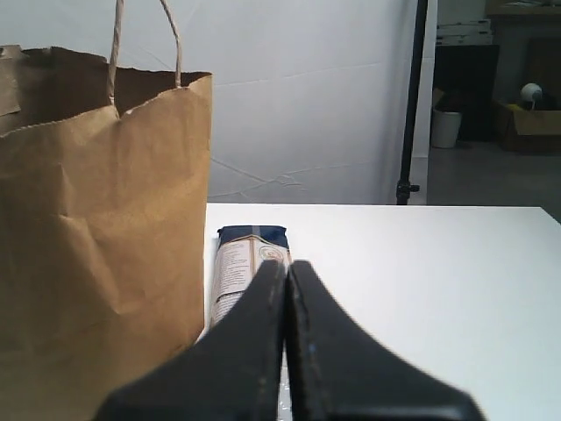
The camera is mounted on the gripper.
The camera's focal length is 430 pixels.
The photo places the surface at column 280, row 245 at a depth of 54.5 cm.
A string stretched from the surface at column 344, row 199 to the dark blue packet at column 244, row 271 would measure 50.3 cm.
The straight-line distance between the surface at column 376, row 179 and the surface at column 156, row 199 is 70.1 cm.
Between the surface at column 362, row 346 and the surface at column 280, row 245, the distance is 47.4 cm.
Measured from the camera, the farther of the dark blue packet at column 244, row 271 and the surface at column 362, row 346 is the dark blue packet at column 244, row 271.
